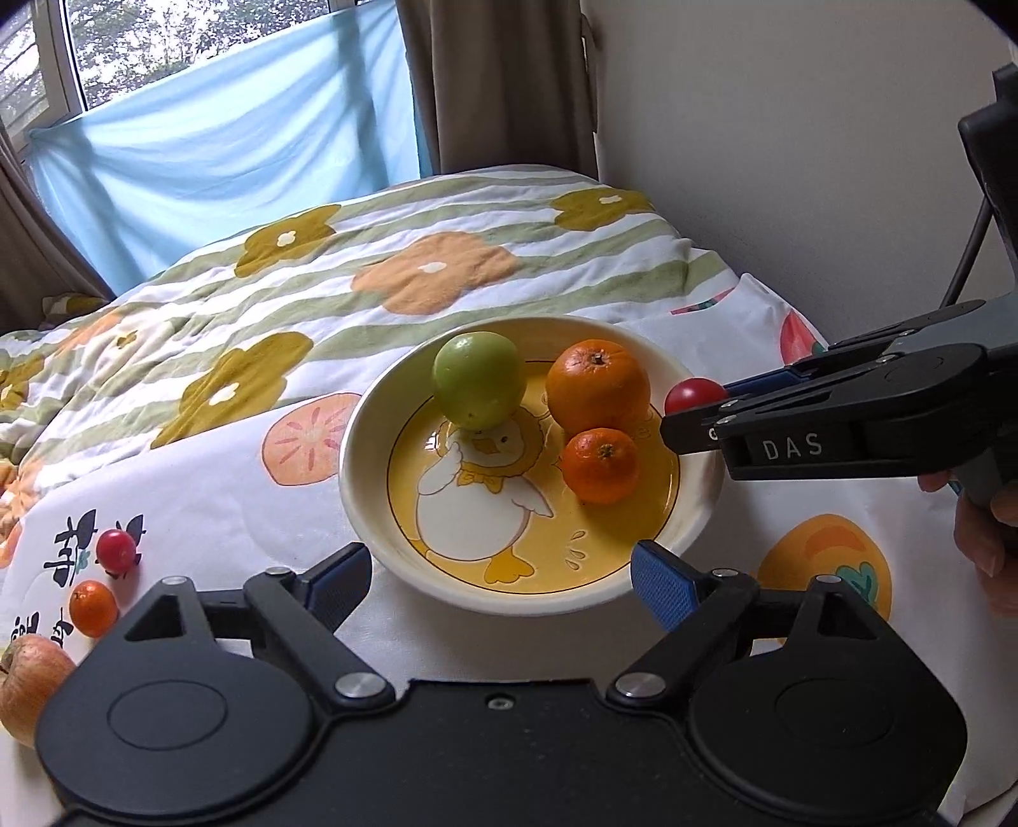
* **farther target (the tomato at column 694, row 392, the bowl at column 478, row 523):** the bowl
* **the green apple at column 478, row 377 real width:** 49 mm
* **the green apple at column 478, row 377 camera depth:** 247 mm
